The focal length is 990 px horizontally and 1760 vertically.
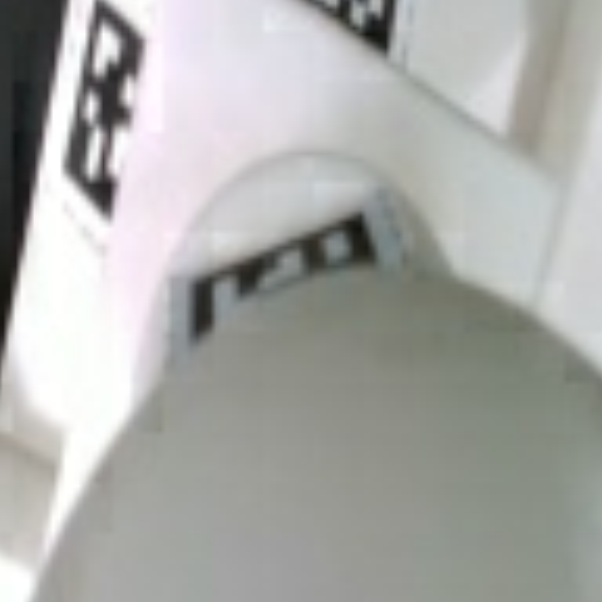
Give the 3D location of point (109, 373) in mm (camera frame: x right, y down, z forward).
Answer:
(-26, 6, 135)

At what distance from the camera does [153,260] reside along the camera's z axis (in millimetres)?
133

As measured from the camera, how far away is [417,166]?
0.133 metres

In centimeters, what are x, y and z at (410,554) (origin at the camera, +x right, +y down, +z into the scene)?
(0.7, 1.0, 6.6)

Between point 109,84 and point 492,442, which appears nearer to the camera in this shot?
point 492,442

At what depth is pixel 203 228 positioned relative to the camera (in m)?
0.116

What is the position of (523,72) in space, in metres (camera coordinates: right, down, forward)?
(0.041, -0.024, 0.181)

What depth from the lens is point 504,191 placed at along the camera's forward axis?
134 mm

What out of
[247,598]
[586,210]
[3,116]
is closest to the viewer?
[247,598]

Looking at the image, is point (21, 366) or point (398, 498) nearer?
point (398, 498)

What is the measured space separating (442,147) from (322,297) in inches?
2.37

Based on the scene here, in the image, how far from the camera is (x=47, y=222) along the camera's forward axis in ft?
0.600

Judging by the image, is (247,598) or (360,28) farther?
(360,28)

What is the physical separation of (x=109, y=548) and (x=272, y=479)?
0.039 ft

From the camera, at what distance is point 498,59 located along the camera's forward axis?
0.582ft

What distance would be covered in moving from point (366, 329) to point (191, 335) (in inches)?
1.43

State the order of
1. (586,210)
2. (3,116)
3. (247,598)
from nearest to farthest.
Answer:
(247,598) < (586,210) < (3,116)

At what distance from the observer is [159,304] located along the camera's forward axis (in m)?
0.115

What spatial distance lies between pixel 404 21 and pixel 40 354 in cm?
7.6

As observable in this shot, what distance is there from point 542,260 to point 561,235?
0.118 feet

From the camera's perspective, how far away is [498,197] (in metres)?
0.134

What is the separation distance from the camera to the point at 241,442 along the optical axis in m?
0.069

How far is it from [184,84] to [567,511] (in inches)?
2.90
